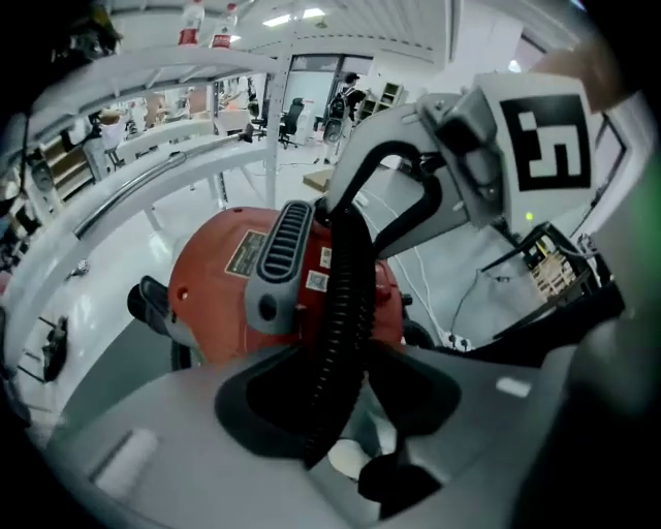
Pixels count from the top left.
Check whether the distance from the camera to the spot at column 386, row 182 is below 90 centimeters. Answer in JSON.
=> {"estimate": false}
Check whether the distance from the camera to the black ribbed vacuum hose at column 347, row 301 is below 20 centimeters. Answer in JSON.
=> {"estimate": true}
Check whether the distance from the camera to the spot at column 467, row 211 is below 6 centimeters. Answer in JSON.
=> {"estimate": false}
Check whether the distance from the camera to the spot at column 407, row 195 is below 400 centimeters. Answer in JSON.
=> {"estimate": true}
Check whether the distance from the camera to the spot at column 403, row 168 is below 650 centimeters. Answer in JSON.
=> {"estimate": true}
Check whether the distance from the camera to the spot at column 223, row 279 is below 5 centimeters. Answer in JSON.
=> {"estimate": false}
